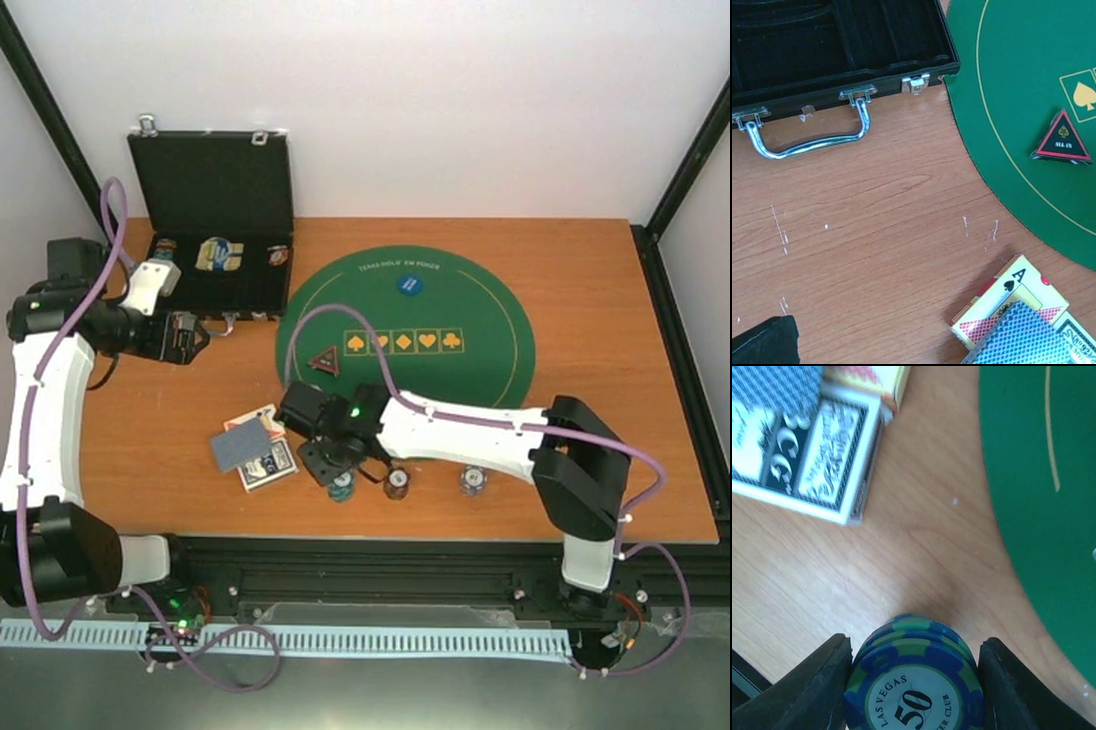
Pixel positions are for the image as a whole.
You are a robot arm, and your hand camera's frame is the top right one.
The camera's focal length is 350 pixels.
Along the tool axis, the playing cards @ 1014,362 sits beyond the tool tip by 0.135 metres.
To line the gripper up with the playing cards @ 1014,362, it should move 0.048 metres to the right and 0.161 metres down.
Compared with the jaws, the triangular token @ 1062,141 is off to the right.
Along where the gripper points, the separation between its tips and the triangular token @ 1062,141 is 0.283 metres.
